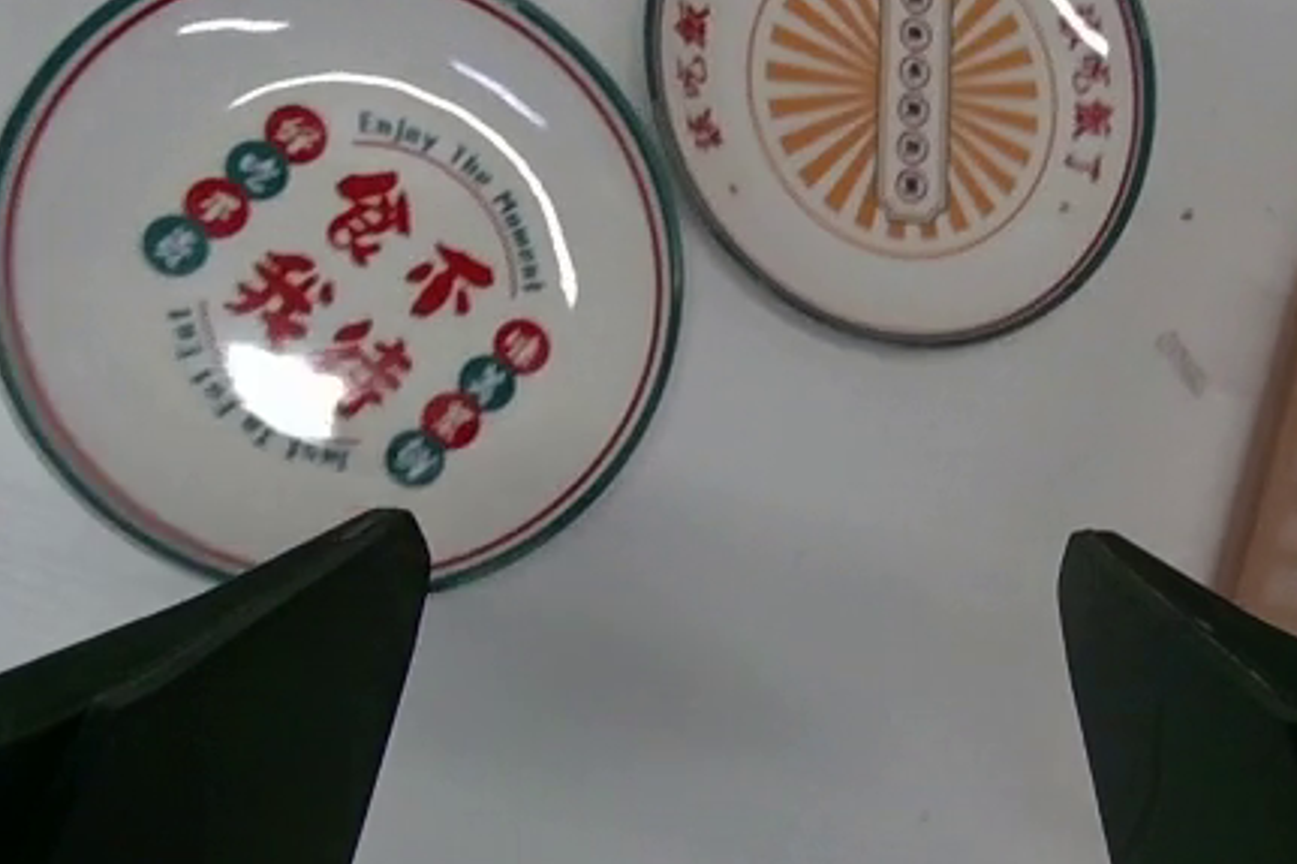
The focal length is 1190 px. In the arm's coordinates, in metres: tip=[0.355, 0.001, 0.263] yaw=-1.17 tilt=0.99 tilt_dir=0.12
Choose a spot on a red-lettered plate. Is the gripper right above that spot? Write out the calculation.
Red-lettered plate: pixel (326, 254)
Going straight down, the gripper lands at: (472, 499)
Offset right in the picture ≈ -0.045 m
Offset up in the picture ≈ 0.075 m
Picture right, in the arm's axes = (cos(yaw), sin(yaw)) = (cos(-1.17), sin(-1.17)) = (0.390, -0.921)
Picture up, in the arm's axes = (-sin(yaw), cos(yaw)) = (0.921, 0.390)
Move = offset right · picture right + offset up · picture up = -0.045 · (0.390, -0.921) + 0.075 · (0.921, 0.390) = (0.052, 0.071) m
Goal = tip + move = (0.355, 0.001) + (0.052, 0.071) = (0.407, 0.072) m
Length of the move = √(0.052² + 0.071²) = 0.088 m
Lined up (within 0.02 m)? 0.088 ≥ 0.02, so no
